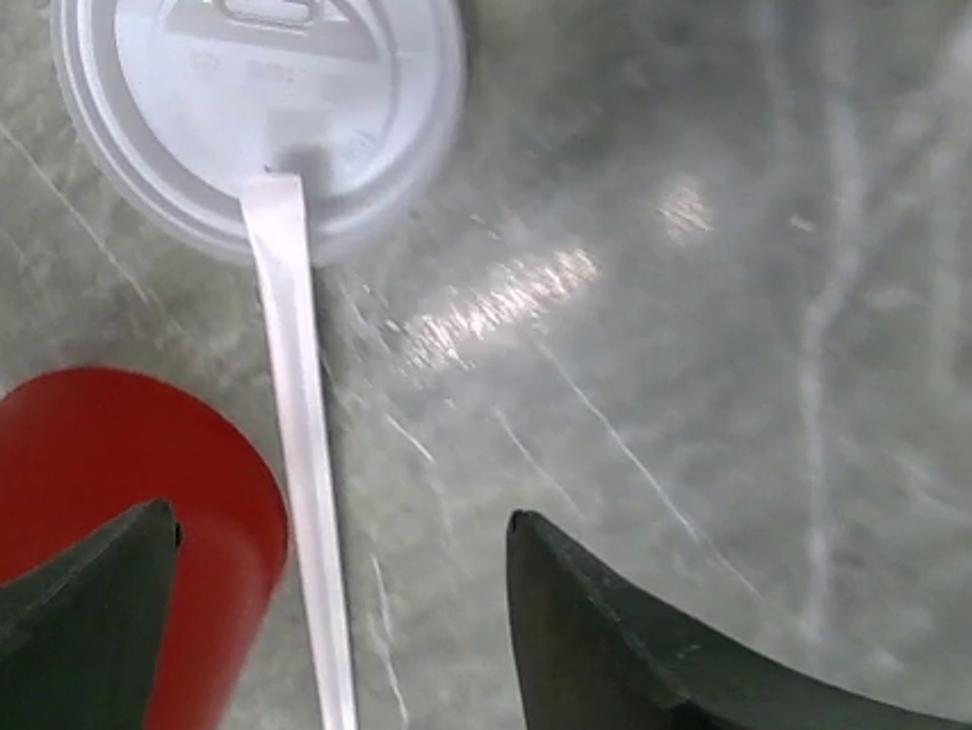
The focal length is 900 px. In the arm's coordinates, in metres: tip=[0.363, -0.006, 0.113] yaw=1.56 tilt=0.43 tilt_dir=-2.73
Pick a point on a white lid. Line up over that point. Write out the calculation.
White lid: pixel (256, 19)
Spot straight below the gripper: (425, 311)
Error right in the picture ~ -0.040 m
Error up in the picture ~ 0.071 m
Picture right, in the arm's axes = (cos(yaw), sin(yaw)) = (cos(1.56), sin(1.56)) = (0.011, 1.000)
Picture up, in the arm's axes = (-sin(yaw), cos(yaw)) = (-1.000, 0.011)
Move = error right * picture right + error up * picture up = -0.040 * (0.011, 1.000) + 0.071 * (-1.000, 0.011) = (-0.071, -0.039) m
New position = tip + move = (0.363, -0.006) + (-0.071, -0.039) = (0.292, -0.045) m
Distance to move = sqrt((-0.071)**2 + (-0.039)**2) = 0.081 m
Lined up already (within 0.02 m)? 0.081 >= 0.02, so no
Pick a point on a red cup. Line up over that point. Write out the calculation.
Red cup: pixel (85, 445)
Spot straight below the gripper: (425, 311)
Error right in the picture ~ -0.084 m
Error up in the picture ~ -0.031 m
Picture right, in the arm's axes = (cos(yaw), sin(yaw)) = (cos(1.56), sin(1.56)) = (0.011, 1.000)
Picture up, in the arm's axes = (-sin(yaw), cos(yaw)) = (-1.000, 0.011)
Move = error right * picture right + error up * picture up = -0.084 * (0.011, 1.000) + (-0.031) * (-1.000, 0.011) = (0.030, -0.084) m
New position = tip + move = (0.363, -0.006) + (0.030, -0.084) = (0.393, -0.090) m
Distance to move = sqrt(0.030**2 + (-0.084)**2) = 0.089 m
Lined up already (within 0.02 m)? 0.089 >= 0.02, so no
